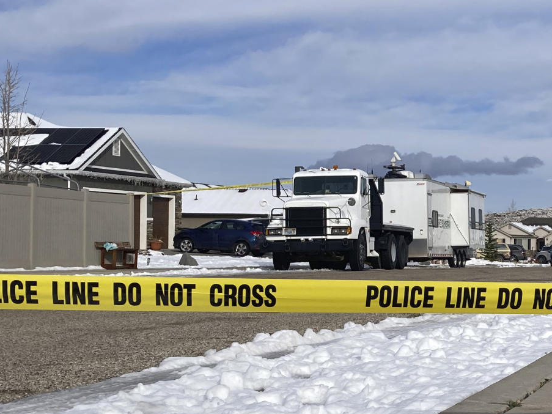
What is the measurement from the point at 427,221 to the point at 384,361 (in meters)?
23.3

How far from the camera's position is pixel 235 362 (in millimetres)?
7995

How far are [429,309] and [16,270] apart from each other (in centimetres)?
2086

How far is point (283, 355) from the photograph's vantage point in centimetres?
895

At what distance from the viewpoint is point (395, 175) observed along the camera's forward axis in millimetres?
31303

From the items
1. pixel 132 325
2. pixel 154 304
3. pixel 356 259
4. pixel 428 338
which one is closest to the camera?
pixel 154 304

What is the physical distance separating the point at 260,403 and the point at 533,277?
18.2 m

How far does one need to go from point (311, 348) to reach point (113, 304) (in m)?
3.96

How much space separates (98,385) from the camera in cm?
737

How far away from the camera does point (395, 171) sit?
104 ft

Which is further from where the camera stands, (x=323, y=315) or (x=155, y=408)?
(x=323, y=315)

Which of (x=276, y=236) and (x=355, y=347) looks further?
(x=276, y=236)

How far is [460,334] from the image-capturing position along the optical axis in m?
10.3

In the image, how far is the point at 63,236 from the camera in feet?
95.5

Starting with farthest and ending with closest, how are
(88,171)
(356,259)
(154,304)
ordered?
(88,171), (356,259), (154,304)

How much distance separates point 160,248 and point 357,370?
34163 mm

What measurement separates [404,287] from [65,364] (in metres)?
4.12

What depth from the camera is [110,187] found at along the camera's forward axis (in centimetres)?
4100

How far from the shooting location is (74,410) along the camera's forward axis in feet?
20.1

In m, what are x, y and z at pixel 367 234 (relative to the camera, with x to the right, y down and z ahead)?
(2.82, 0.85, 27.94)

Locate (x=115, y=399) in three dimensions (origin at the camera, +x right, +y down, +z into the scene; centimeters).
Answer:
(-115, 138, 649)

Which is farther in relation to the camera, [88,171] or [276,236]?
[88,171]

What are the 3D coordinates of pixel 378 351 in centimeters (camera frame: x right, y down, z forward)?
(101, 142, 888)
